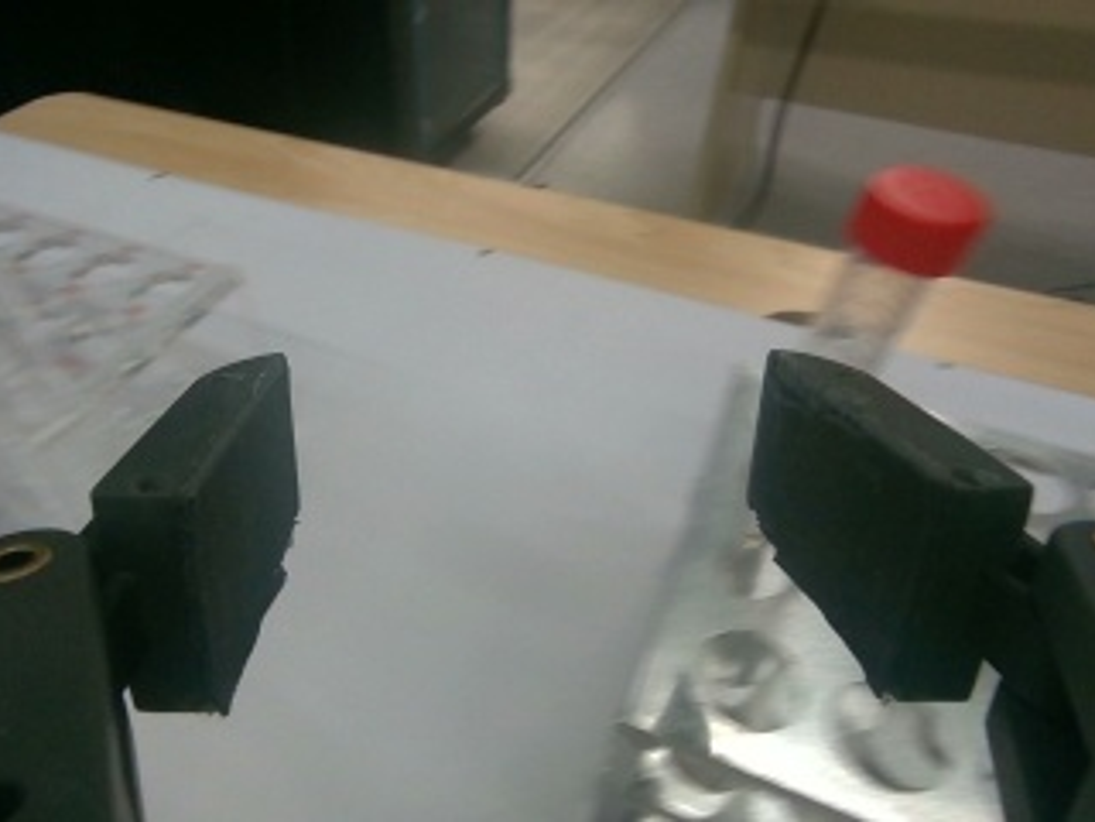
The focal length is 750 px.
- The camera is staying still. Which way should the red cap at [922, 214] move so it's centred from side to side in the photo?
= left
- Given a maximum jaw aperture of 30 millimeters, is the red cap at [922, 214] too wide to be grasped between the jaws? Answer yes or no.
= no
